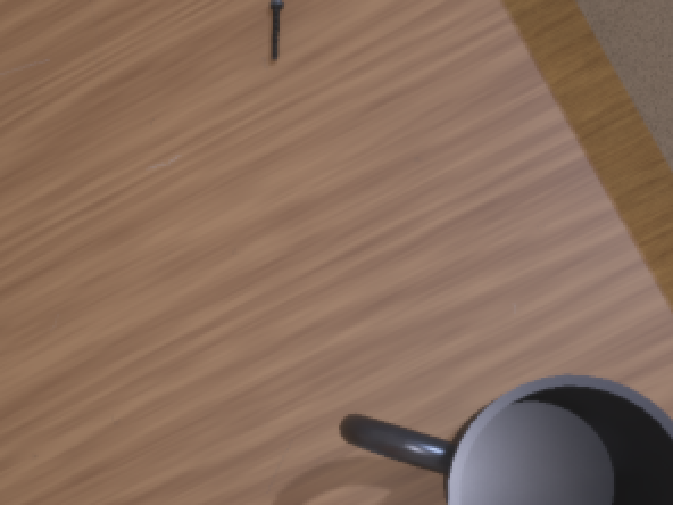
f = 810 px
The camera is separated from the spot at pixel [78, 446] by 321 millimeters.
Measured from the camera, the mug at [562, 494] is 292 millimeters away.
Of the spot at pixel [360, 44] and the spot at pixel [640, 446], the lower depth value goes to the spot at pixel [640, 446].
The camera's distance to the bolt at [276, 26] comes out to 347 millimeters.
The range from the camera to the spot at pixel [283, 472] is 309 millimeters.
